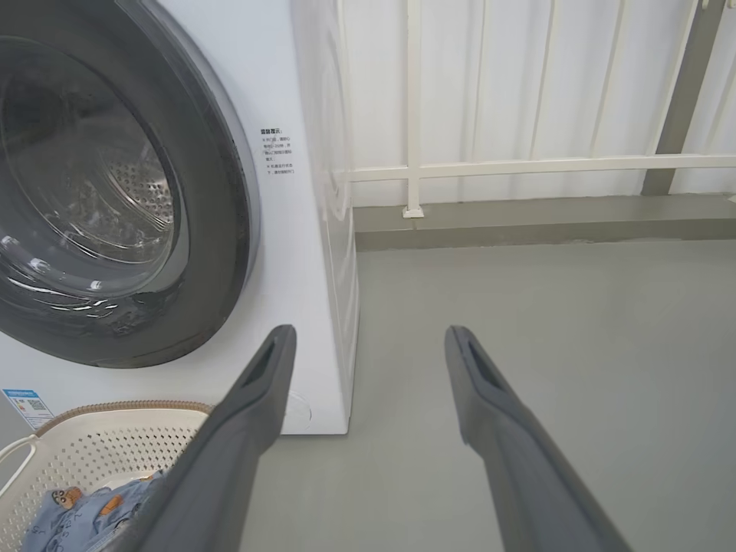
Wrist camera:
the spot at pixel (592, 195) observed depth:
130.9 cm
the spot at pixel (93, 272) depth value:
49.3 cm
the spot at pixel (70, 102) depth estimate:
39.8 cm
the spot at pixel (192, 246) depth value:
41.2 cm
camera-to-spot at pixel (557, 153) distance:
118.6 cm
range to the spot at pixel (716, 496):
49.9 cm
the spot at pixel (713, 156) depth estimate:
110.1 cm
